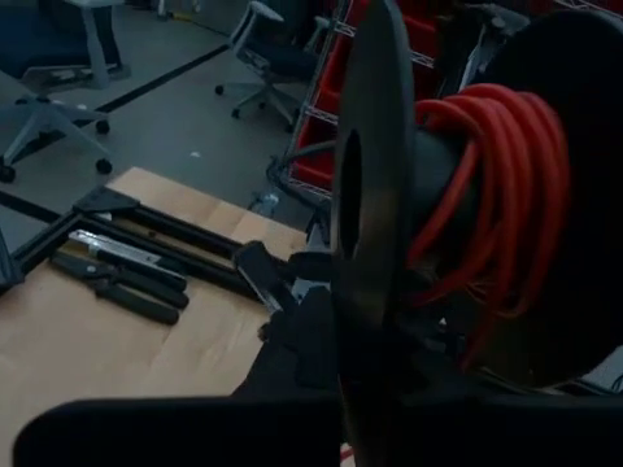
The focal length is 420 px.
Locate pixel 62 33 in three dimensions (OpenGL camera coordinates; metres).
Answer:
(-0.998, 0.805, -1.650)

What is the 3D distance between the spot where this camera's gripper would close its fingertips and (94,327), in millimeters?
400

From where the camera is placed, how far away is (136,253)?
505 millimetres

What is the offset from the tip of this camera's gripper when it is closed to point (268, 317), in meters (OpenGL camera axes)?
(-0.061, -0.083, -0.403)

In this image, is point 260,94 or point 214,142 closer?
point 214,142

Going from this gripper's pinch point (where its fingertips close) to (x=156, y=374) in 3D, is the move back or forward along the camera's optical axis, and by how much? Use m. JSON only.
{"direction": "forward", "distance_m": 0.299}

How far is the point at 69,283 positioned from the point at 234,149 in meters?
2.099

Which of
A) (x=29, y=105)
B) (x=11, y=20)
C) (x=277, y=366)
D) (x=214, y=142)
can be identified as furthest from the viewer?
(x=214, y=142)

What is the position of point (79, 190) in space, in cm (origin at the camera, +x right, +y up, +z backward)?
(-98.6, 18.5, -175.4)

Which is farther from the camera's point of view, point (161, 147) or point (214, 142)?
point (214, 142)

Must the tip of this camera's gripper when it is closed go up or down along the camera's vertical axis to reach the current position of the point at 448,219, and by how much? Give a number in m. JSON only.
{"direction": "up", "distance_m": 0.023}

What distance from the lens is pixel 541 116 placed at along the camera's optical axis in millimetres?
87

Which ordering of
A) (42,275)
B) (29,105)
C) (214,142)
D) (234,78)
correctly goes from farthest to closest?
(234,78)
(214,142)
(29,105)
(42,275)

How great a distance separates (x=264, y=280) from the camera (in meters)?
0.266

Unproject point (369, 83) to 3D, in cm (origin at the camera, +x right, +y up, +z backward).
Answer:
(1.2, 3.1, -8.6)

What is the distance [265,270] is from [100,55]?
1.716 m

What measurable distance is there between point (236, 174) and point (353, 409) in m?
2.248

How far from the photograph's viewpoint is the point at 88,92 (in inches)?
96.06

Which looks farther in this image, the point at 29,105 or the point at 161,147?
the point at 161,147

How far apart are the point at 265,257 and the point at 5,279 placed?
0.310m

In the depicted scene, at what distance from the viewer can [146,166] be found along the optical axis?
6.706 feet

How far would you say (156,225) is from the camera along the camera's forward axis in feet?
1.830

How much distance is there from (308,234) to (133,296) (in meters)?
0.291

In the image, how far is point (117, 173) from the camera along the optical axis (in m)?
1.930

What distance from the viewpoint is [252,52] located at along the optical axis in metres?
2.698

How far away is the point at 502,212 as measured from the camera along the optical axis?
83 millimetres

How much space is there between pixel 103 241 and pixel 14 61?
4.368 ft
